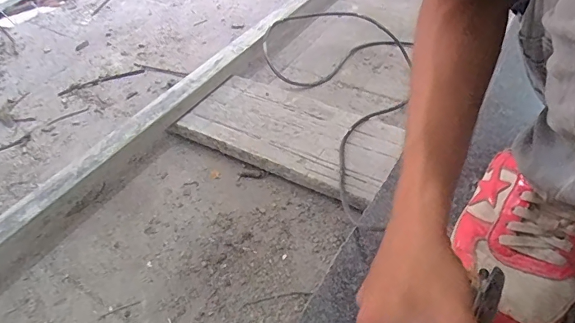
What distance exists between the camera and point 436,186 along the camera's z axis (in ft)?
0.904

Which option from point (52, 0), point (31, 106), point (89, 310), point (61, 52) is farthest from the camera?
point (52, 0)

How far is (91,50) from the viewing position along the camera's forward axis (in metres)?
0.848

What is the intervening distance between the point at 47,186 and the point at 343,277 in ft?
1.228

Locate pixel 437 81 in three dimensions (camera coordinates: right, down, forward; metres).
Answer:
(0.114, -0.060, 0.310)

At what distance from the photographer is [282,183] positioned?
56.6 cm

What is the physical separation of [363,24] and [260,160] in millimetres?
449

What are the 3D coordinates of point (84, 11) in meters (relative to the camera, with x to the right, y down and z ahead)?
(-0.489, -0.362, 0.984)

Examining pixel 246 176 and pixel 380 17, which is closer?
pixel 246 176

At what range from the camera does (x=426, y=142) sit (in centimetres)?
28.9

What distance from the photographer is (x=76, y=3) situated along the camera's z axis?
1021mm

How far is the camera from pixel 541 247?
36.1 centimetres

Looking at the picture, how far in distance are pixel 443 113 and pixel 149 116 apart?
42.7 cm

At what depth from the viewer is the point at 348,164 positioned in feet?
1.774

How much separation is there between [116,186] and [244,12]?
0.541 metres

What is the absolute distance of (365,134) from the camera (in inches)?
23.04

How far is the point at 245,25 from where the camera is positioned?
898 millimetres

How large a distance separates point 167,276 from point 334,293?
0.202 meters

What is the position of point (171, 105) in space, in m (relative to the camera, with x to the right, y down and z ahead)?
(-0.172, -0.083, 0.607)

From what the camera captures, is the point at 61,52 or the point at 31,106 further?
the point at 61,52

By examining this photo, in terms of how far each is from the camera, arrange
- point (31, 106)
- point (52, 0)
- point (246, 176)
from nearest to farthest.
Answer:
point (246, 176), point (31, 106), point (52, 0)

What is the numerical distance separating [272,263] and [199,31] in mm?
607

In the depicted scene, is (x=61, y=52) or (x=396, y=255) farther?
(x=61, y=52)
